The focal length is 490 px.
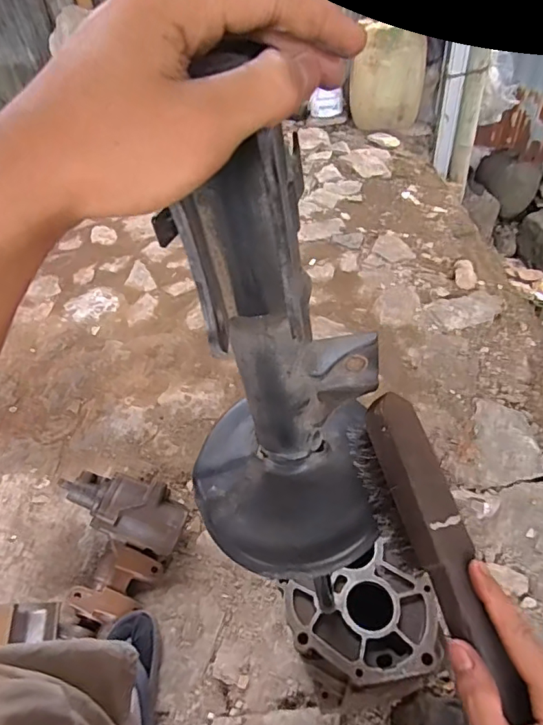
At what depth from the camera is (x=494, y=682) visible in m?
0.278

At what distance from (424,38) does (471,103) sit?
1.116 ft

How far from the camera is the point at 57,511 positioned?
1027mm

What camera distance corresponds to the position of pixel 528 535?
0.903m

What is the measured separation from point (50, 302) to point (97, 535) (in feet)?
2.766

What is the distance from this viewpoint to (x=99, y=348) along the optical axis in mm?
1360

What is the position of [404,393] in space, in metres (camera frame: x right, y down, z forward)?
(0.321, 0.075, 1.184)

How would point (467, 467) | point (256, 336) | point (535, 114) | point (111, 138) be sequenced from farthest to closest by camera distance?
point (535, 114)
point (467, 467)
point (256, 336)
point (111, 138)

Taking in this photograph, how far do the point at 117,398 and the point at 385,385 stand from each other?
0.666 m

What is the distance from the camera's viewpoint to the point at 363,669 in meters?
0.572

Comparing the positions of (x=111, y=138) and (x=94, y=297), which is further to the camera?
(x=94, y=297)

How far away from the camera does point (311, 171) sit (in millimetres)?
1992

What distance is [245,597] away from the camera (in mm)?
875

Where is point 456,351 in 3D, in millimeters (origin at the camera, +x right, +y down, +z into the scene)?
(465, -28, 1236)

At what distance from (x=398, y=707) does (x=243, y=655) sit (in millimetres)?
252

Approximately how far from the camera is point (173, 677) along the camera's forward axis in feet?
2.600

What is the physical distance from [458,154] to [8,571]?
2271mm

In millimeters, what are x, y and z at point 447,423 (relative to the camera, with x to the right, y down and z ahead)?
(390, 135, 1092)

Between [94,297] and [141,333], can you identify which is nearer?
[141,333]

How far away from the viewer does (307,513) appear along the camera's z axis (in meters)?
0.372

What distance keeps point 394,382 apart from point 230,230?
104.0 centimetres

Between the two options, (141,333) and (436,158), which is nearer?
(141,333)

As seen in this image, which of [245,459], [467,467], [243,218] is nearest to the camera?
[243,218]
